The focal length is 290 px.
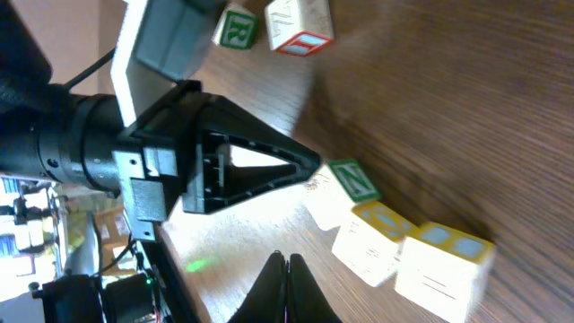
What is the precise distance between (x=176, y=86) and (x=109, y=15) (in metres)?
0.562

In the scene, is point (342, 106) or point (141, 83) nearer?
point (141, 83)

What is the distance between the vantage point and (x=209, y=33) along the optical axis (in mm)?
138

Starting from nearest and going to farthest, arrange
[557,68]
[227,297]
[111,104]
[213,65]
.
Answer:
[557,68]
[111,104]
[213,65]
[227,297]

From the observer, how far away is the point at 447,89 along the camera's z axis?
0.144m

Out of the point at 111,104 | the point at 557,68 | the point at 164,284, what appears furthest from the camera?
the point at 164,284

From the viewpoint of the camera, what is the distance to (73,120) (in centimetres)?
16.1

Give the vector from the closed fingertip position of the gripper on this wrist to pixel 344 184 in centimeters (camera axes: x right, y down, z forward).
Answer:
(3.4, -2.2, 6.9)

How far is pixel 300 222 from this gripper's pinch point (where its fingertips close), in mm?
139

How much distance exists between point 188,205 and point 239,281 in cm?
16.5

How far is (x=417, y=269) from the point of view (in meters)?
0.132

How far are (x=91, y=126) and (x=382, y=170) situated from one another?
0.169 metres

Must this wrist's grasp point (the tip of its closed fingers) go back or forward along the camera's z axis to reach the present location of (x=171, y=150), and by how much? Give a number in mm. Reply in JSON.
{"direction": "forward", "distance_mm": 38}

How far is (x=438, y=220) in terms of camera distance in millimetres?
153

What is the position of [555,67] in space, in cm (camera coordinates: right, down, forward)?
(10.7, -3.7, 11.5)

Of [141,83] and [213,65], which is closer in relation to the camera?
[141,83]

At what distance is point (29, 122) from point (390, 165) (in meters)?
0.206

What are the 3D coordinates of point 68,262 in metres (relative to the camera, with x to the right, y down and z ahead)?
(-1.384, 0.651, 1.845)

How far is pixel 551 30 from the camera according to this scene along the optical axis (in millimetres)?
115

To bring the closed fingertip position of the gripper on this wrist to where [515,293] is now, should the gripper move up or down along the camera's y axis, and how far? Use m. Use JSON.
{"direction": "down", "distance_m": 0.026}

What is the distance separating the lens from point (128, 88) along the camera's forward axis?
14.0cm

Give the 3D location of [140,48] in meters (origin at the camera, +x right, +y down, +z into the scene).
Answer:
(-0.065, -0.050, 0.130)

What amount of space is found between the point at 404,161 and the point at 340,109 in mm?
54

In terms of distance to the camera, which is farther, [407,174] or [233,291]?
[233,291]

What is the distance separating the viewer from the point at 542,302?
0.124 m

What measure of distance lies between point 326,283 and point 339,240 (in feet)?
0.225

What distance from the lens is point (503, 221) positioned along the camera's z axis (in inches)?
5.17
